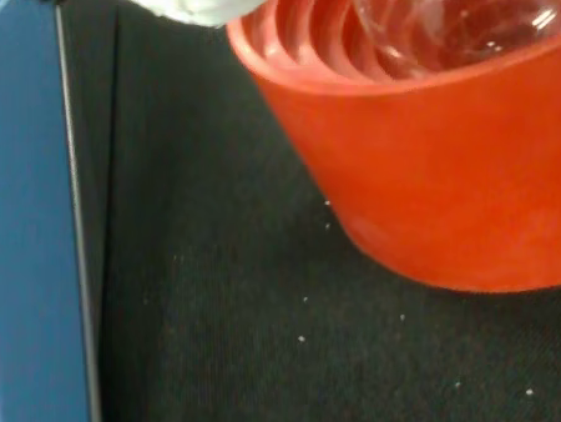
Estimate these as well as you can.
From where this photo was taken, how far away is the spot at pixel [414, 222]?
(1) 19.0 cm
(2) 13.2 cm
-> 2
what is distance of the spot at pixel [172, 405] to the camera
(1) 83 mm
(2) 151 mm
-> 2
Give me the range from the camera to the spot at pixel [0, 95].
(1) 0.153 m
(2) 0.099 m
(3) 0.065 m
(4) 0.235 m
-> 1
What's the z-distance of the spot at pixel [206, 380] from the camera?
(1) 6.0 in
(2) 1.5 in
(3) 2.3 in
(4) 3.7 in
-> 1
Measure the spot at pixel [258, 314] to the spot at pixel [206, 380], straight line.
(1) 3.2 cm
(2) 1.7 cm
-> 2
